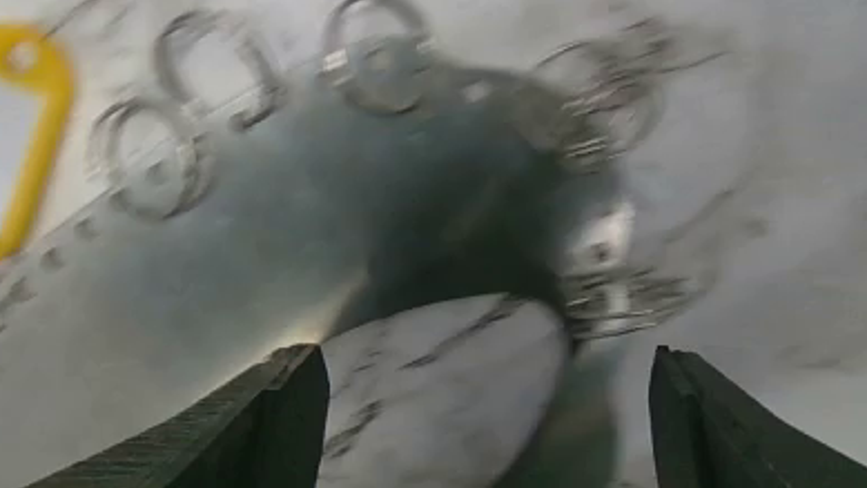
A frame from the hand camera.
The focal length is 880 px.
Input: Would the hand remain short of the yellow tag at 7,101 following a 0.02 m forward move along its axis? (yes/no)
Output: yes
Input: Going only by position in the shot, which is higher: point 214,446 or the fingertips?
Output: the fingertips
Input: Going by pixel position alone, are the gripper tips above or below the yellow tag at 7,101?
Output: below
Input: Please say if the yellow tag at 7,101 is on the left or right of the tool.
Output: left
